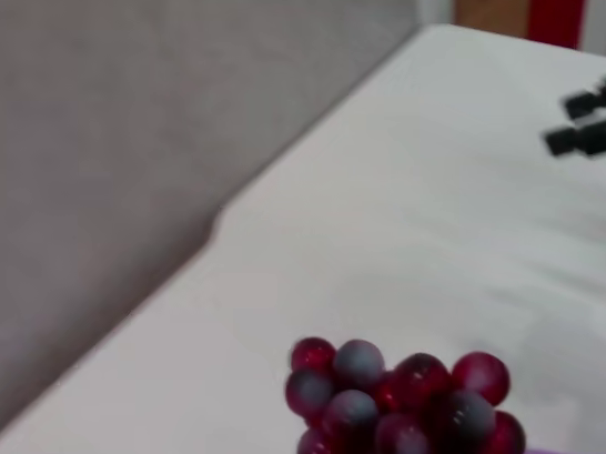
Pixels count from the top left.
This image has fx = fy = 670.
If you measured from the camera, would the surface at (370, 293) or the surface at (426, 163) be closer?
surface at (370, 293)
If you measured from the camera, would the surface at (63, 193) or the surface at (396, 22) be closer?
surface at (63, 193)
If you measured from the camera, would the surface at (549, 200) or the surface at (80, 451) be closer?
surface at (80, 451)
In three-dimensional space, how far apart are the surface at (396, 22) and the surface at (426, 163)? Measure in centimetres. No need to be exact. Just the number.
23
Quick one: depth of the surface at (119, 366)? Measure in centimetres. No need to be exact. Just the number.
64
